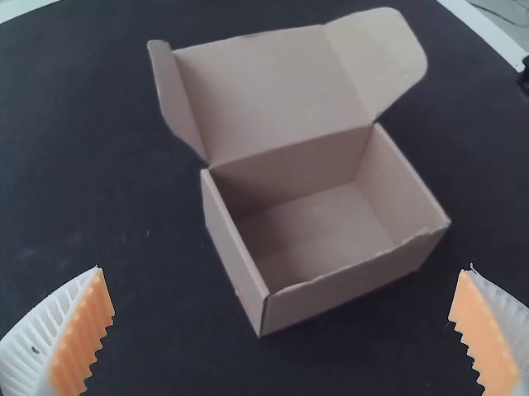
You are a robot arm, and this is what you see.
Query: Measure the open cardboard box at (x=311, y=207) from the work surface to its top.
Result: approximately 6.6 in
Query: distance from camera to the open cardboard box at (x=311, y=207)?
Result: approximately 18.5 in
